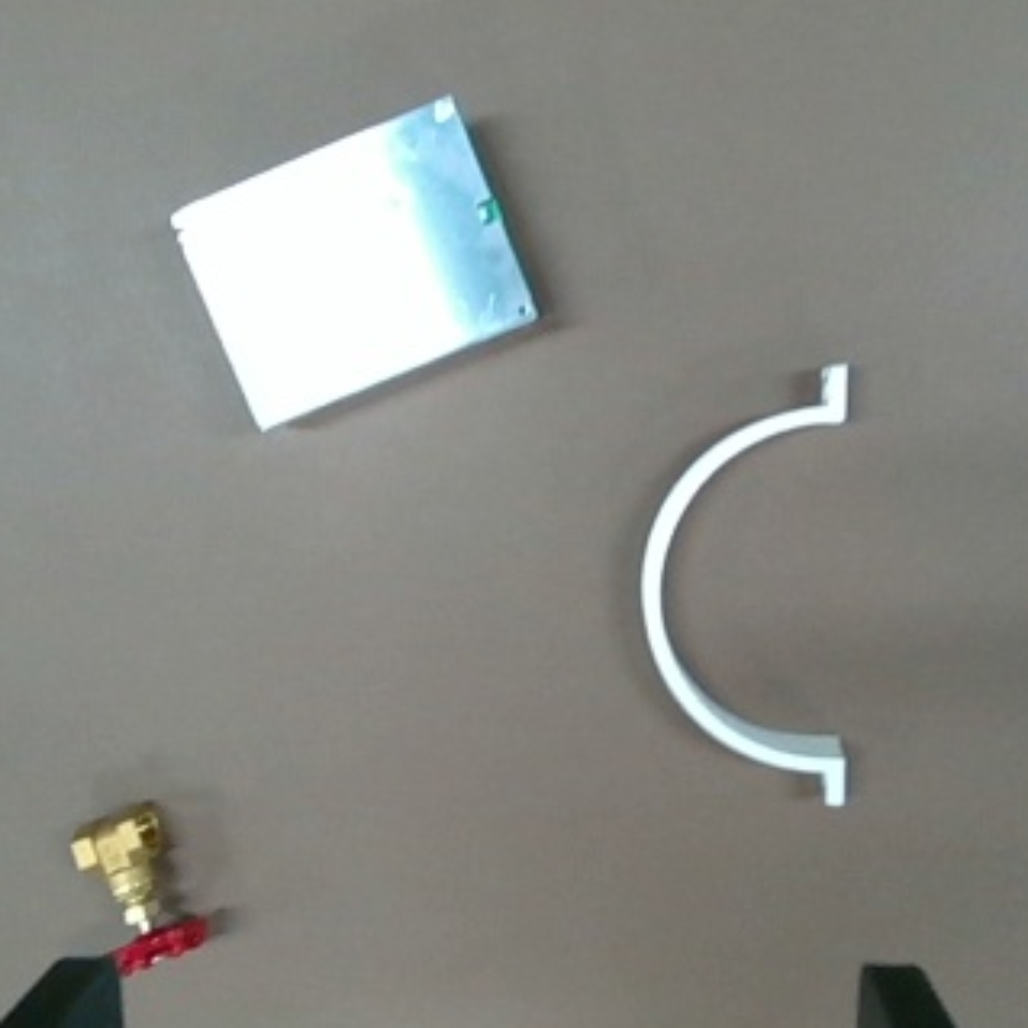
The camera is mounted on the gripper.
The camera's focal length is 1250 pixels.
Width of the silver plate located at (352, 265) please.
roughly 13.1 cm

